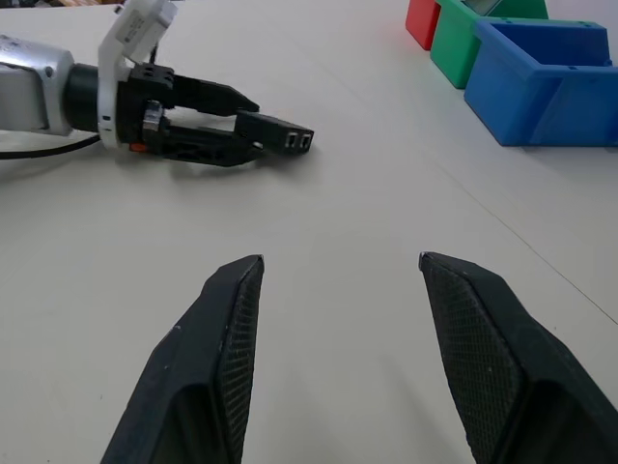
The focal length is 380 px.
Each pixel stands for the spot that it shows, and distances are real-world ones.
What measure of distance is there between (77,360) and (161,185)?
135 millimetres

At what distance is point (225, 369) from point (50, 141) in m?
0.330

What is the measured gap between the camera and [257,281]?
92 mm

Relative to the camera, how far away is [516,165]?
341mm

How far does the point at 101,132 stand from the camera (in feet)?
0.896

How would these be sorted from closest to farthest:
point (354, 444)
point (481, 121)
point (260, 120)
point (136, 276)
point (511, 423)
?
1. point (511, 423)
2. point (354, 444)
3. point (136, 276)
4. point (260, 120)
5. point (481, 121)

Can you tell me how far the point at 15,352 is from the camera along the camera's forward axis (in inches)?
7.39

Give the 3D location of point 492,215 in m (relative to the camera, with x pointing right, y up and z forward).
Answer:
(0.145, 0.013, 0.291)

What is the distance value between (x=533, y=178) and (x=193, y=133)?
287 mm

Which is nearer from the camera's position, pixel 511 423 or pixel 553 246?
pixel 511 423

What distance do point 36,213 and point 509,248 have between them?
1.064 ft

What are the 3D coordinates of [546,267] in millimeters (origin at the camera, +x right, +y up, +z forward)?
(164, -24, 256)

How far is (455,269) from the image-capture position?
0.083m

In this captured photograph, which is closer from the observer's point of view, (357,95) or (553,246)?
(553,246)

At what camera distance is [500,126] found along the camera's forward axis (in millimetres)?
360

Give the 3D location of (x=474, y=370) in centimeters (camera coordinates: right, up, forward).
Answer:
(3.2, -2.6, 7.1)

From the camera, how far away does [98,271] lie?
0.734 feet

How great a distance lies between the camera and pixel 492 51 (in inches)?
14.32

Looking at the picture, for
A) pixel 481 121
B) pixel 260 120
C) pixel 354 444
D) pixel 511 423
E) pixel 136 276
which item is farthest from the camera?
pixel 481 121

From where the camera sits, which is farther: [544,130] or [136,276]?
[544,130]

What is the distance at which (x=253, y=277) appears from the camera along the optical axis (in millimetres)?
87

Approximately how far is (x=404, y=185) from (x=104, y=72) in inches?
9.14

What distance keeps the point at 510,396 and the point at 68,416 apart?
0.186 metres
